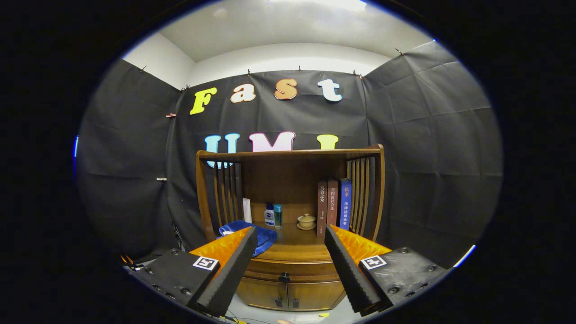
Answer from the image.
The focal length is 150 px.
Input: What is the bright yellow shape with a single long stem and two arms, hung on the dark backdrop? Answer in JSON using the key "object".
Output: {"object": "letter F"}
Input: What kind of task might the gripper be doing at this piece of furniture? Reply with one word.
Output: Tidying
Input: Quick one: depth of the spot seen at 284,276?
Output: roughly 0.344 m
Input: Depth reading at the point at 407,173?
Output: roughly 0.711 m
Input: Along the viewing direction, how far away is the point at 284,76?
Output: roughly 1.073 m
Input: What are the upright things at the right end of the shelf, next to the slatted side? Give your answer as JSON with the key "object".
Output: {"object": "books"}
